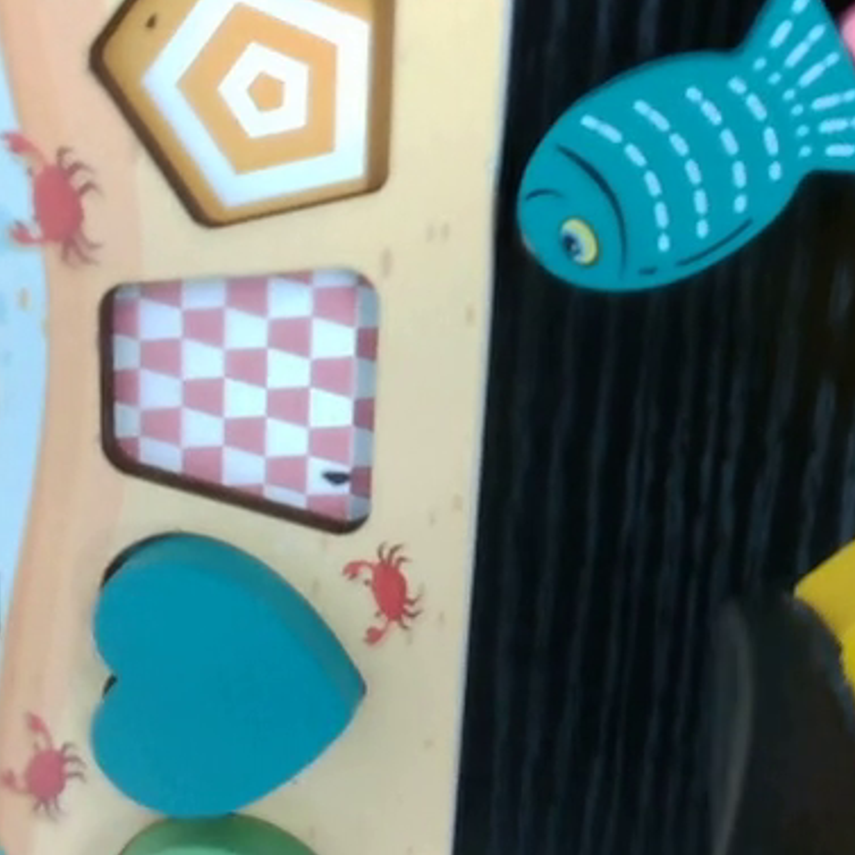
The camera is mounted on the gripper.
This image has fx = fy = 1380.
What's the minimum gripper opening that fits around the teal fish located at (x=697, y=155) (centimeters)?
About 2.2 centimeters, judging by the image.
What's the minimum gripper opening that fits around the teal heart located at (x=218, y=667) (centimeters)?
About 3.6 centimeters, judging by the image.
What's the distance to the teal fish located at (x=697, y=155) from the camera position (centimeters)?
The depth is 14.7 centimeters.
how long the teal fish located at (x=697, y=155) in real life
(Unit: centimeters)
around 3.9 centimeters
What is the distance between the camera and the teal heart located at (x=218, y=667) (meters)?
Roughly 0.174 meters from the viewpoint.
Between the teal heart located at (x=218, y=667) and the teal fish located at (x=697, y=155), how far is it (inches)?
I'd say 3.4 inches.
